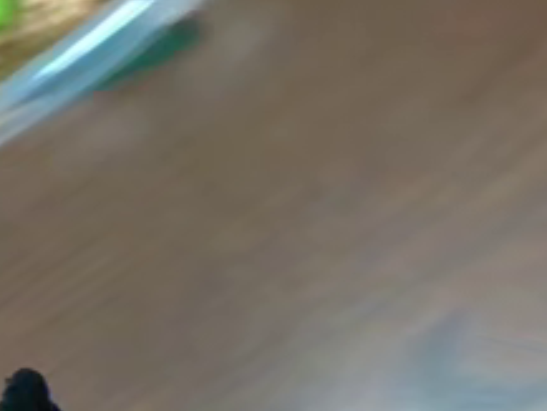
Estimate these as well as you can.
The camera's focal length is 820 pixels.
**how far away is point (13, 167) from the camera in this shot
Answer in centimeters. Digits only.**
34.0

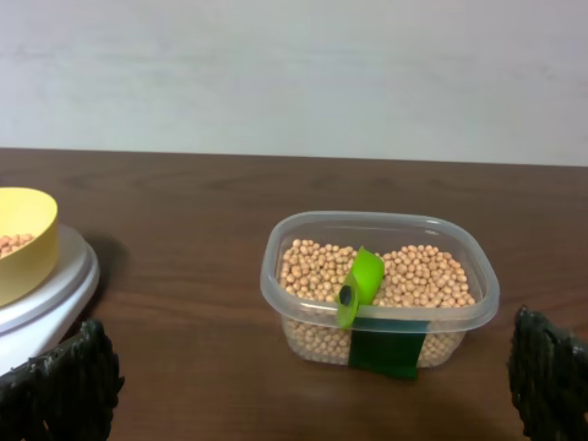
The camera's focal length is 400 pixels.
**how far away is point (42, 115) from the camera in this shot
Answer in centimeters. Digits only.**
60.0

